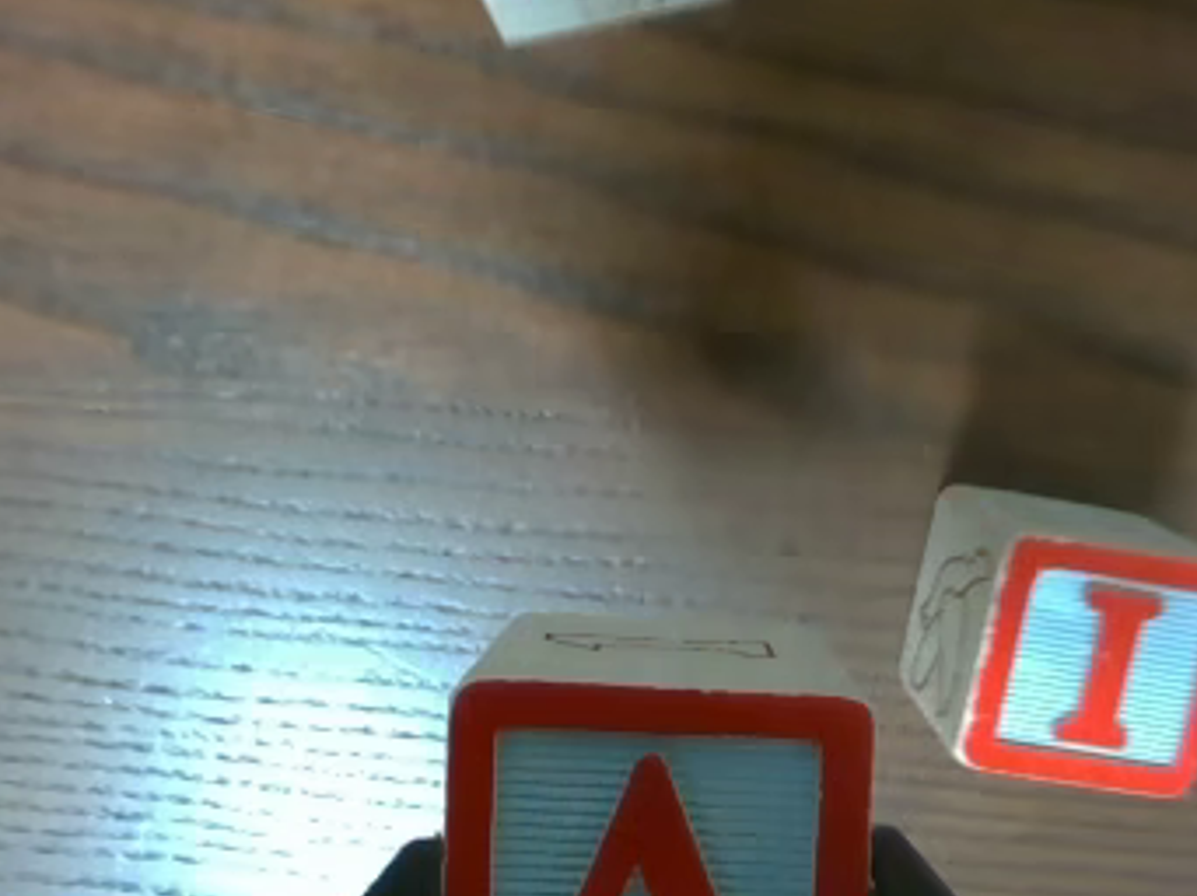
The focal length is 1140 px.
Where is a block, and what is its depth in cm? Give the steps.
Pixel: (663, 740)
Edge pixels: (451, 849), (867, 866)
Apparent size = √((867 − 451)² + (866 − 849)²) = 416 px
Actual size ≈ 2.9 cm
Depth = focal length × actual size ÷ apparent size = 1140 × 2.9 ÷ 416 = 7.9 cm
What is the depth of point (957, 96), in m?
0.150
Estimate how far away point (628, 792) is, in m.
0.079
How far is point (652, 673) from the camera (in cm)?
8.3
